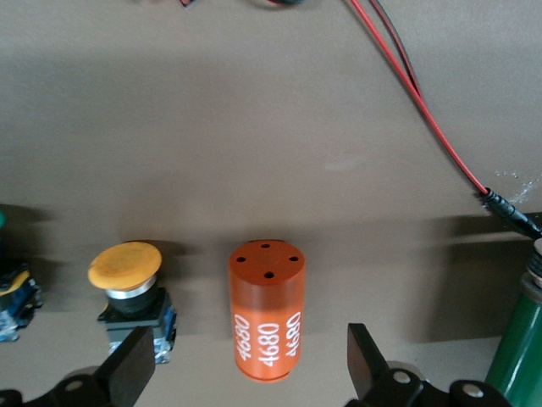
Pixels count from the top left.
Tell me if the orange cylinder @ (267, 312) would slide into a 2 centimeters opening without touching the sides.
no

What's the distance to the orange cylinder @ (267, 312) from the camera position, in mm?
175 millimeters

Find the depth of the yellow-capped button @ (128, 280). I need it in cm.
17.8 centimeters

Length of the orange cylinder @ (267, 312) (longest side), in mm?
85 millimeters

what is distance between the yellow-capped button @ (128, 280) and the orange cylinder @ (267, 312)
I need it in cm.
7.7 centimeters

